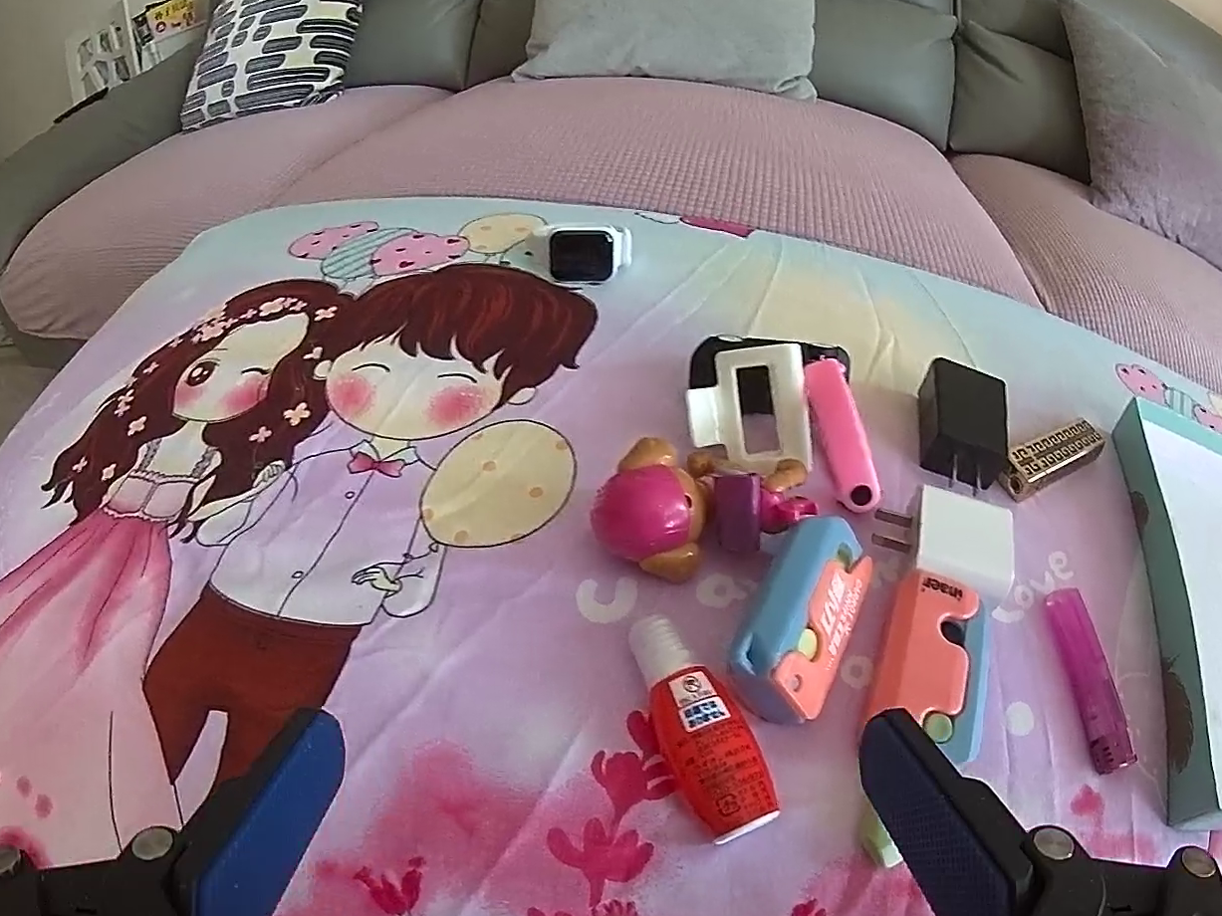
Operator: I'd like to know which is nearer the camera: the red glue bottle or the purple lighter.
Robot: the red glue bottle
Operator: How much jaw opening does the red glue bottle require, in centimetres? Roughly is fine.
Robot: 3 cm
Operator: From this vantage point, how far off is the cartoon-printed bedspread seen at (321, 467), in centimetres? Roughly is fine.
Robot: 25 cm
